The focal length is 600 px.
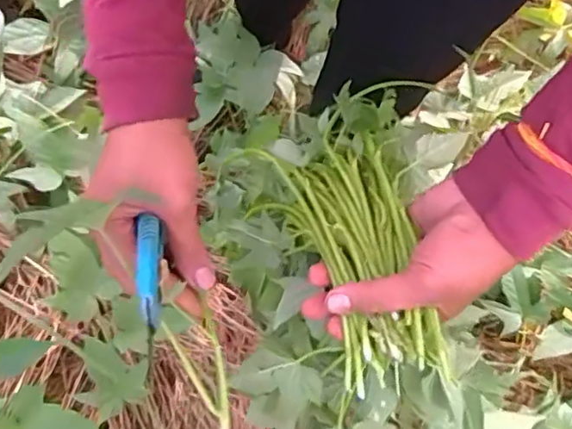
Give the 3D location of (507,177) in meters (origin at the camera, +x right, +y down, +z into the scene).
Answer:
(0.132, -0.022, 0.365)

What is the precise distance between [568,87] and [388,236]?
14.8cm

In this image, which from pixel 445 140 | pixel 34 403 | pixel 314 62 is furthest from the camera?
pixel 314 62

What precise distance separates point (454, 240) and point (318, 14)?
766 mm

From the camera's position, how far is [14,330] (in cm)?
77.1

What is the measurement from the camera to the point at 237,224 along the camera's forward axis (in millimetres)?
496

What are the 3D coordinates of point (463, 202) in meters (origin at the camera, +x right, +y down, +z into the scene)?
(0.112, -0.007, 0.385)

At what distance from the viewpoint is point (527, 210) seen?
35.8 centimetres

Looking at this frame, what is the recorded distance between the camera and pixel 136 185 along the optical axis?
0.353 metres

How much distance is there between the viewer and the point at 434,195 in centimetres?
41.5

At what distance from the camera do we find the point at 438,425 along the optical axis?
0.464 metres

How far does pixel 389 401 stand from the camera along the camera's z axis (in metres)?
0.438

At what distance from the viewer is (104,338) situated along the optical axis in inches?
27.20

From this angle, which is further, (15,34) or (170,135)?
(15,34)

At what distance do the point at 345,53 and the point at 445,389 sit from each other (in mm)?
360

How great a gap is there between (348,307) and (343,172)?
12.7cm

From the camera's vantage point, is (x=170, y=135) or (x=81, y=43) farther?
(x=81, y=43)

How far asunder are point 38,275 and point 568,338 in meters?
0.669

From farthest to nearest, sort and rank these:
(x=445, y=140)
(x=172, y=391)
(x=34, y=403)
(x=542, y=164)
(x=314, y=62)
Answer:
(x=314, y=62), (x=172, y=391), (x=34, y=403), (x=445, y=140), (x=542, y=164)

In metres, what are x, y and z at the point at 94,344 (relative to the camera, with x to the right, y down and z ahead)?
(-0.222, 0.150, 0.688)

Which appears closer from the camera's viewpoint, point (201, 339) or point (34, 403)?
point (34, 403)

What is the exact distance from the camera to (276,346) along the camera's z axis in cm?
44.5

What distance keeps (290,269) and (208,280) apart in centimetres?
12.3
